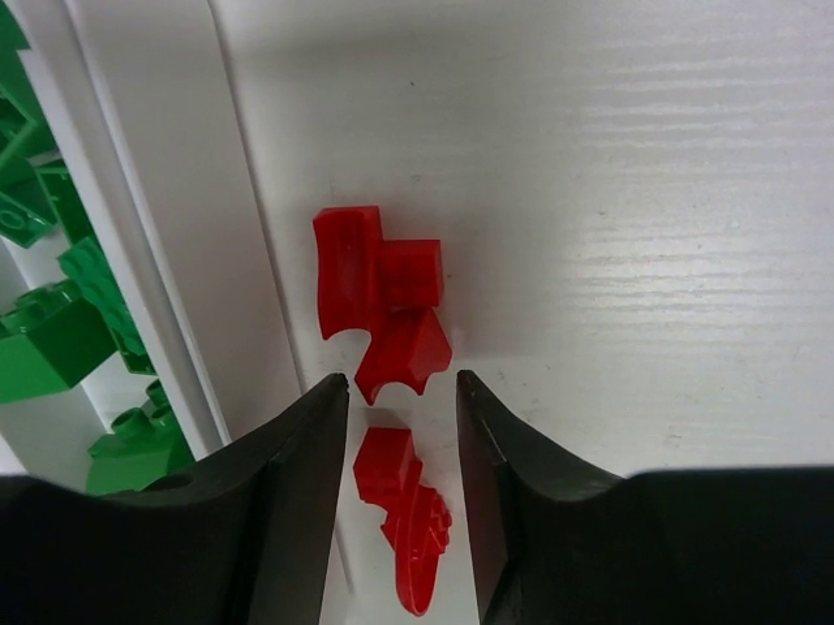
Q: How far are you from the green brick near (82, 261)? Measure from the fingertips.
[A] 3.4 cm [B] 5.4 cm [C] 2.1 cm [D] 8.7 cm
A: D
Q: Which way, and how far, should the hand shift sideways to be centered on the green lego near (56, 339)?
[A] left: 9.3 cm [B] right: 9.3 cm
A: A
